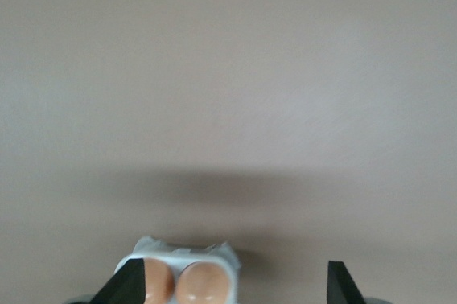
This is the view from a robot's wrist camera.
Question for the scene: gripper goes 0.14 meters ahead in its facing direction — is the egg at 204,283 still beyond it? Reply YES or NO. NO.
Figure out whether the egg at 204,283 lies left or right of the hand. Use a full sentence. To grasp the egg at 204,283, the jaws have to slide left.
